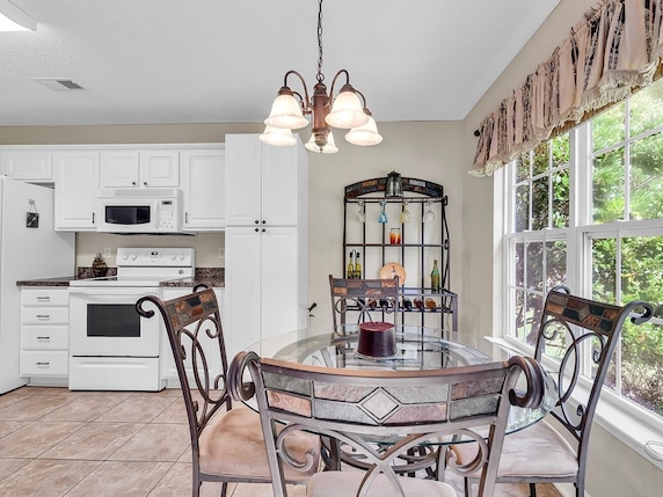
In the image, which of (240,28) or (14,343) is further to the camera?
(14,343)

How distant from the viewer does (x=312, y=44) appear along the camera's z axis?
2401 mm

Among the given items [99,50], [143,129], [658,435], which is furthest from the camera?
[143,129]

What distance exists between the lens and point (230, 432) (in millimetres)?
1470

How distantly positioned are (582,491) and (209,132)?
3.93m

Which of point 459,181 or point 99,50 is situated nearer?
point 99,50

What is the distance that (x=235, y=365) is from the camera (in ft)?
2.50

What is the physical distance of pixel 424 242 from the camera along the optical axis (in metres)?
3.71

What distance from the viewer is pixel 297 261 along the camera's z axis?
325cm

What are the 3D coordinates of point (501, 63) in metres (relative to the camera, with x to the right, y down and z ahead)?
(1.17, -1.28, 2.59)

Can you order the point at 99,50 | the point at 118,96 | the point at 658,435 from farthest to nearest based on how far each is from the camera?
1. the point at 118,96
2. the point at 99,50
3. the point at 658,435

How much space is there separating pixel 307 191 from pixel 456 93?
5.23 feet

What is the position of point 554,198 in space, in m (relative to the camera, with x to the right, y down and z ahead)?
(1.32, -0.30, 2.22)

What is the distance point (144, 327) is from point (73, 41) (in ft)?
7.13

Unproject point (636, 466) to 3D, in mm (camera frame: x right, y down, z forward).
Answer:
(1166, 832, 1431)

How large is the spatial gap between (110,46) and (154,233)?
1.72m

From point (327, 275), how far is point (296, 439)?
242 centimetres

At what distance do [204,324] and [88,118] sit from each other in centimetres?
242

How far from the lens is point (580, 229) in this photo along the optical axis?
6.33 ft

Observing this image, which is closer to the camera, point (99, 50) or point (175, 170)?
point (99, 50)

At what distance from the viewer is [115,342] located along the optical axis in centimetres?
326

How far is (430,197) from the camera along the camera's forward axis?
3690mm

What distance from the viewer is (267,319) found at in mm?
3252
